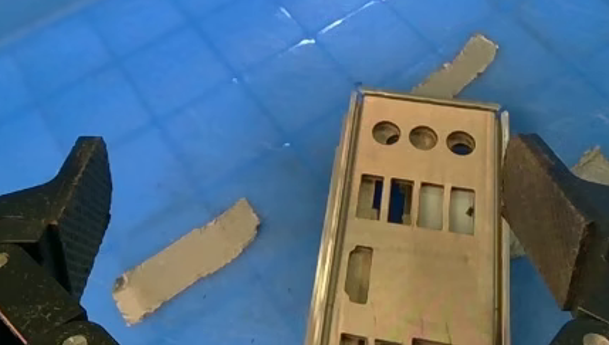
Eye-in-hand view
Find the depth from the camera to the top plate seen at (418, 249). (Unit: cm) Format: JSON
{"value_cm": 17.4}
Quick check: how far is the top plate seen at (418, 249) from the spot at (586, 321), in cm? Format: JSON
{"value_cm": 8.0}
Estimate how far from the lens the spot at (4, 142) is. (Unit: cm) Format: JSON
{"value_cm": 21.4}
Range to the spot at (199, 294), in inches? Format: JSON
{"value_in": 7.3}
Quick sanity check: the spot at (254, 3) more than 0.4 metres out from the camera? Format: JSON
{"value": false}
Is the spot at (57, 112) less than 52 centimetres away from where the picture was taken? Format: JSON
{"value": true}
